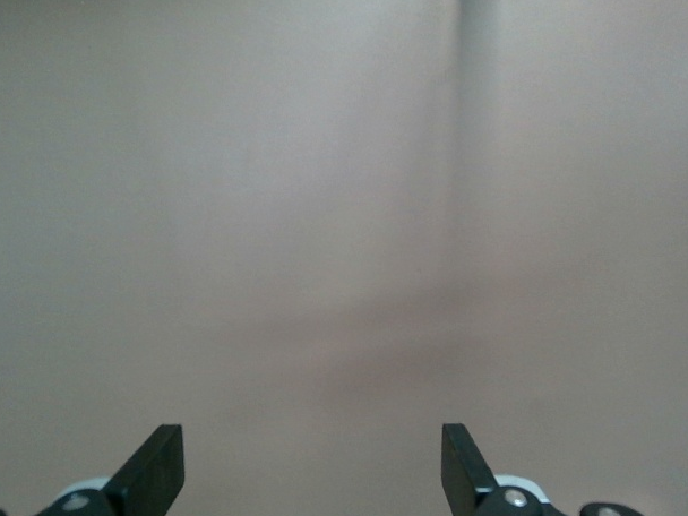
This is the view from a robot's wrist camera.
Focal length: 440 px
The depth at point column 18, row 366 is 50.5 cm.
The range from the camera to point column 679, row 41 is 50.1 cm.
Checking point column 625, row 200 against point column 110, row 490, the one with less depth is point column 110, row 490.
Point column 378, row 50 has a depth from the camera of 48.7 cm.
Point column 77, row 338 appears at a camera distance of 50.5 cm.
Point column 383, row 441 lies at roughly 53.8 cm from the camera.
The Euclidean distance from point column 378, row 50 to point column 625, row 200 measures 33.9 cm.
